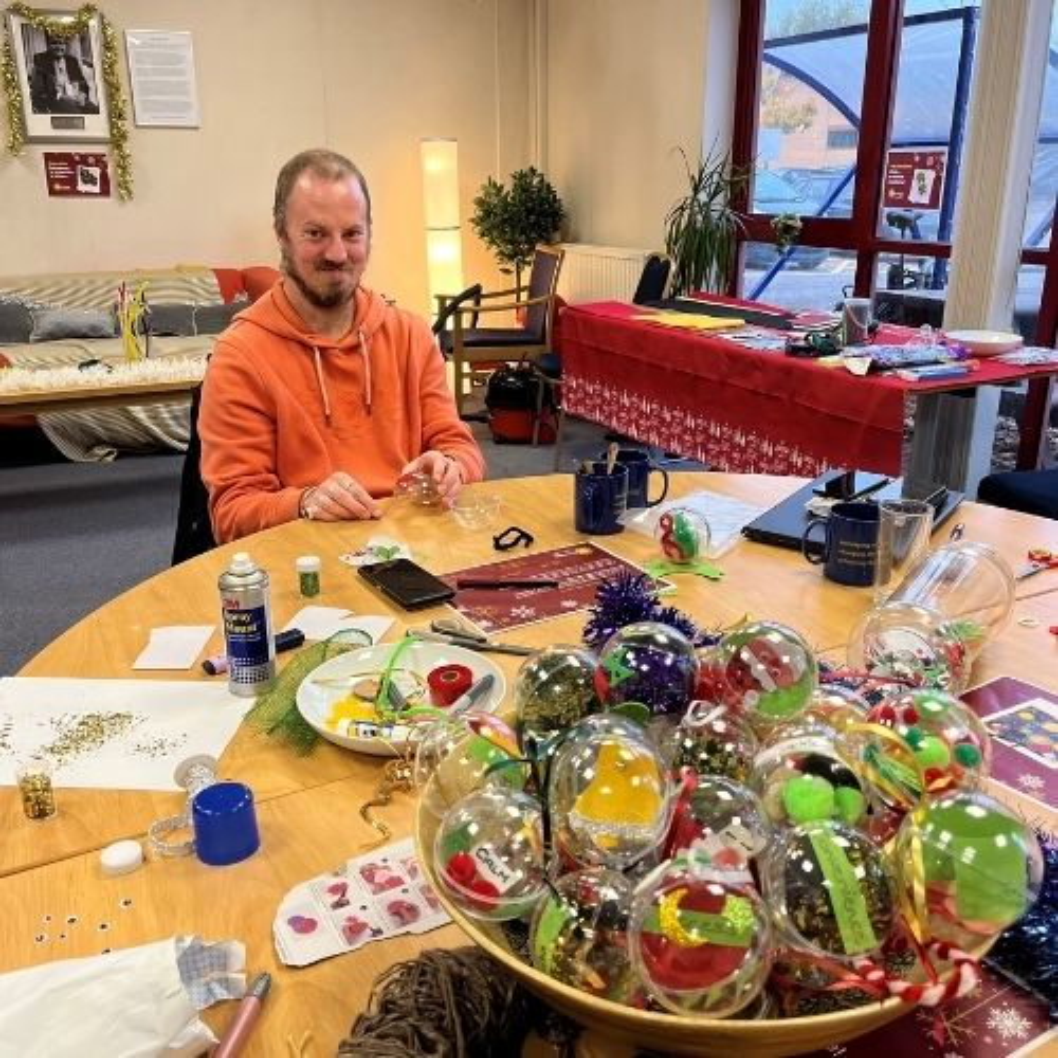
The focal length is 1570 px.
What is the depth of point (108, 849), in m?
1.420
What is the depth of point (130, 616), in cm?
186.1
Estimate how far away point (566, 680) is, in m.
1.361
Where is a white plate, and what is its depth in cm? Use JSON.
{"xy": [405, 682], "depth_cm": 165.5}
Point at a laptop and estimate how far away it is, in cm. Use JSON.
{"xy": [843, 487], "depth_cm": 218.1}
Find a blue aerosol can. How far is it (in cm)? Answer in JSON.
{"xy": [246, 627], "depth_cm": 164.3}
